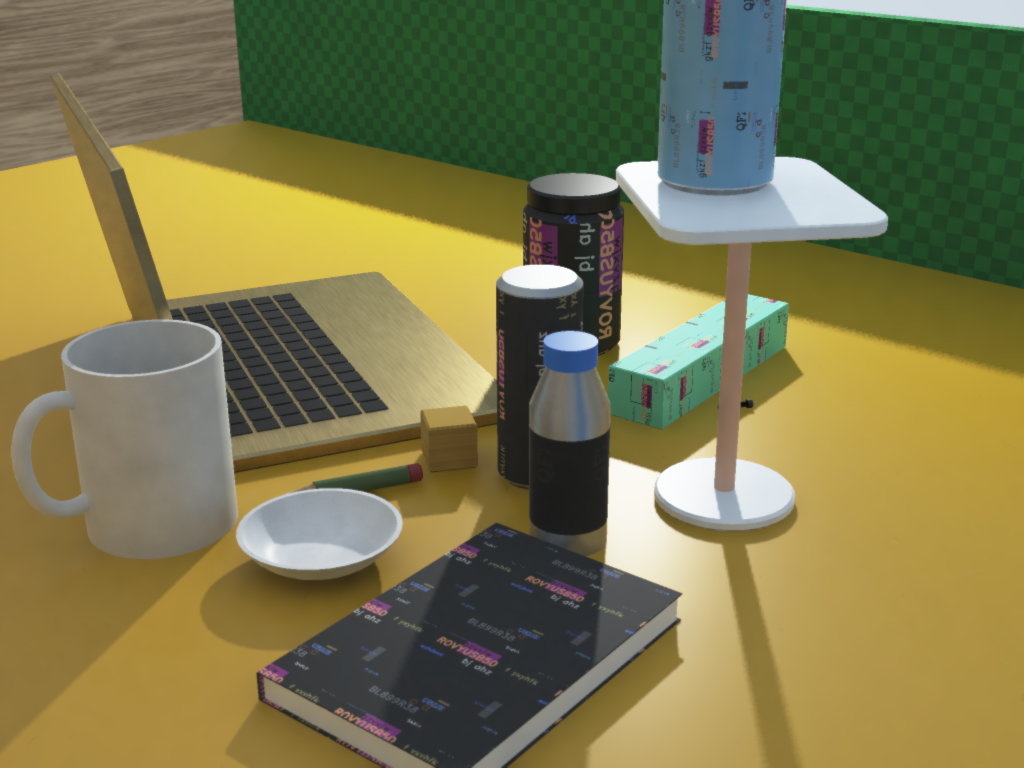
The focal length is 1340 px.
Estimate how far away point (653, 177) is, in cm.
77.9
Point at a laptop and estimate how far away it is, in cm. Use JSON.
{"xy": [293, 339], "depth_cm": 104.7}
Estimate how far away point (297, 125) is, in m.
1.785
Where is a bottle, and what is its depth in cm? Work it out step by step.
Pixel: (569, 446)
Edges: (570, 331), (570, 550)
Size in pixels = 550 - 331 = 219 px
True size ≈ 12.5 cm
Depth = focal length * true size / size in pixels = 1340 * 12.5 / 219 = 76.5 cm
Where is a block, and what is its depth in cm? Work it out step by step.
Pixel: (449, 438)
Edges: (446, 407), (452, 469)
Size in pixels = sqrt((452 - 446)^2 + (469 - 407)^2) = 62 px
True size ≈ 4.1 cm
Depth = focal length * true size / size in pixels = 1340 * 4.1 / 62 = 88.6 cm
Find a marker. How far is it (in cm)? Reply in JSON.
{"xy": [371, 479], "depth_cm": 83.5}
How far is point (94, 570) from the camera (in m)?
0.754
